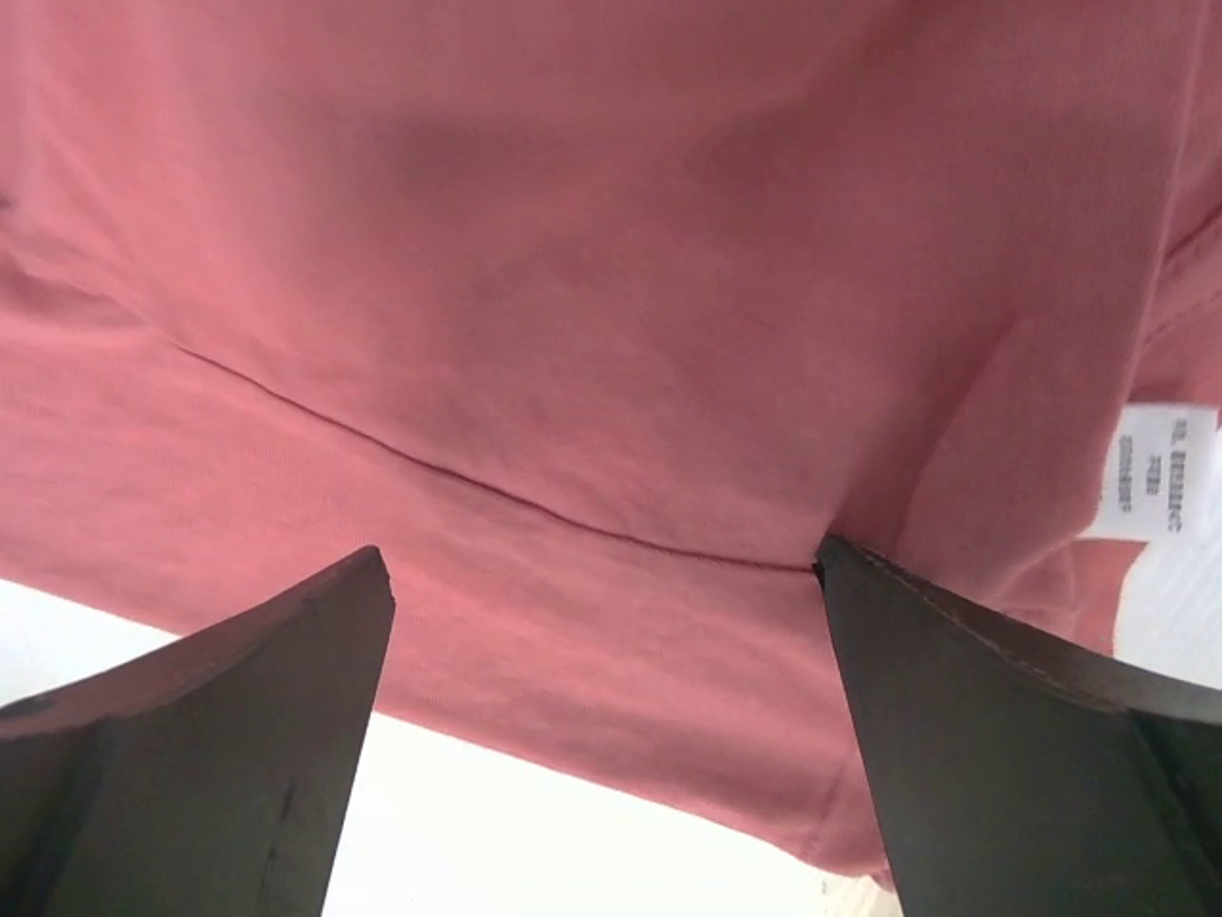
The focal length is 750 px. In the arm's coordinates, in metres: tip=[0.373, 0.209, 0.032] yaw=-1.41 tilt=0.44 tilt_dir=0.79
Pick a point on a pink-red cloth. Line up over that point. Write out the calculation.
Pink-red cloth: pixel (579, 304)
Going straight down, the gripper lands at: (606, 525)
Error right in the picture: about -0.006 m
Error up in the picture: about 0.046 m
Picture right, in the arm's axes = (cos(yaw), sin(yaw)) = (cos(-1.41), sin(-1.41)) = (0.160, -0.987)
Picture up, in the arm's axes = (-sin(yaw), cos(yaw)) = (0.987, 0.160)
Move = error right * picture right + error up * picture up = -0.006 * (0.160, -0.987) + 0.046 * (0.987, 0.160) = (0.044, 0.013) m
New position = tip + move = (0.373, 0.209) + (0.044, 0.013) = (0.417, 0.222) m
Distance to move = sqrt(0.044^2 + 0.013^2) = 0.046 m
Lined up before moving (within 0.02 m)? 0.046 >= 0.02, so no
